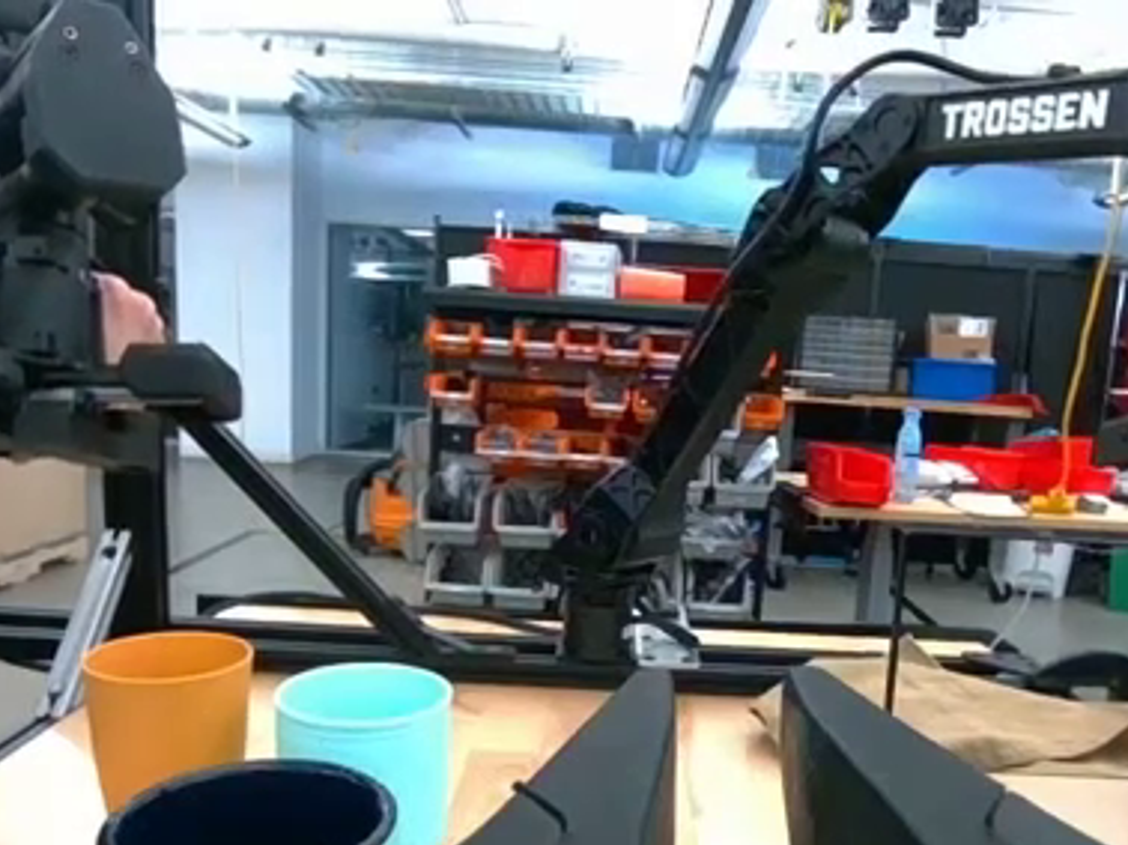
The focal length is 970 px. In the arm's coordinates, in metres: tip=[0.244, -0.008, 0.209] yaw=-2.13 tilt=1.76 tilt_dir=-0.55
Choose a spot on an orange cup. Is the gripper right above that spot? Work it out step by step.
Orange cup: pixel (162, 718)
Going straight down, the gripper lands: below the picture
Gap right in the picture ≈ -0.219 m
Gap up in the picture ≈ 0.320 m
Picture right, in the arm's axes = (cos(yaw), sin(yaw)) = (cos(-2.13), sin(-2.13)) = (-0.531, -0.848)
Picture up, in the arm's axes = (-sin(yaw), cos(yaw)) = (0.848, -0.531)
Move = gap right * picture right + gap up * picture up = -0.219 * (-0.531, -0.848) + 0.320 * (0.848, -0.531) = (0.388, 0.016) m
New position = tip + move = (0.244, -0.008) + (0.388, 0.016) = (0.632, 0.008) m
Length of the move = sqrt(0.388^2 + 0.016^2) = 0.388 m
Lined up (within 0.02 m)? 0.388 >= 0.02, so no
